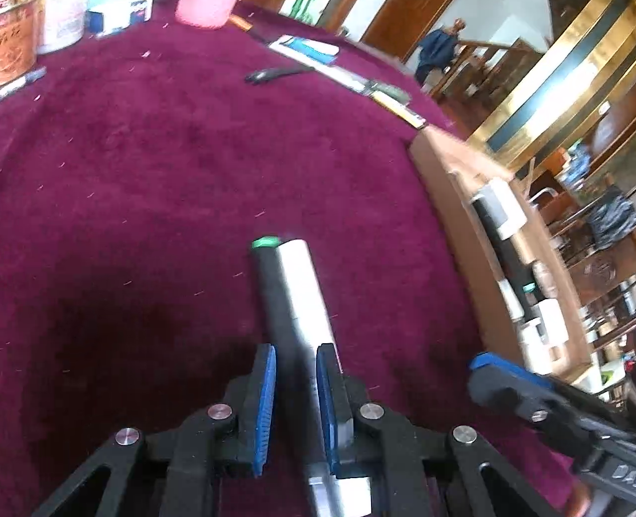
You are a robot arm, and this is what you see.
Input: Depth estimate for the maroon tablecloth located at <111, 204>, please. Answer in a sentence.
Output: In camera coordinates, the maroon tablecloth located at <111, 204> has a depth of 13.4 cm.
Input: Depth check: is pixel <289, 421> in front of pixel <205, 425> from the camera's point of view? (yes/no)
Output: No.
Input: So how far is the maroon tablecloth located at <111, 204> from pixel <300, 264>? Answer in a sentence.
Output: The vector from the maroon tablecloth located at <111, 204> to pixel <300, 264> has a length of 10.7 cm.
